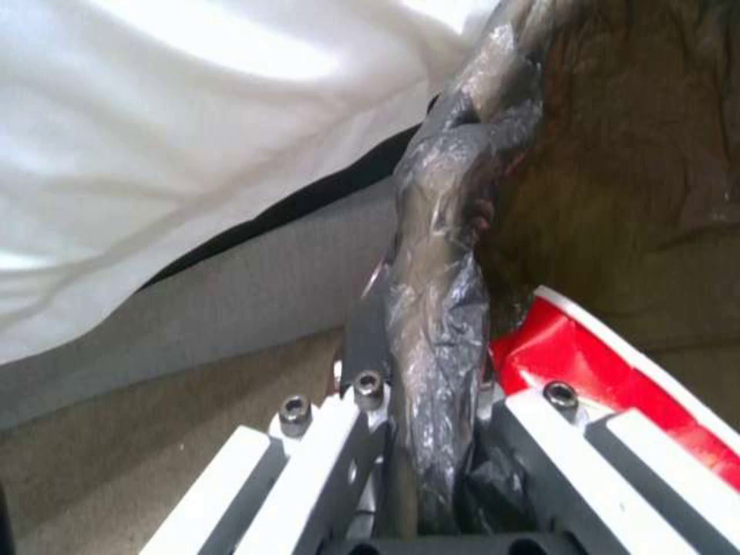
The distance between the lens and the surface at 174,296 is 36 cm.
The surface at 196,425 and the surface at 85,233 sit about 24 cm from each other.
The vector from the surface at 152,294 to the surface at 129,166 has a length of 18 cm.
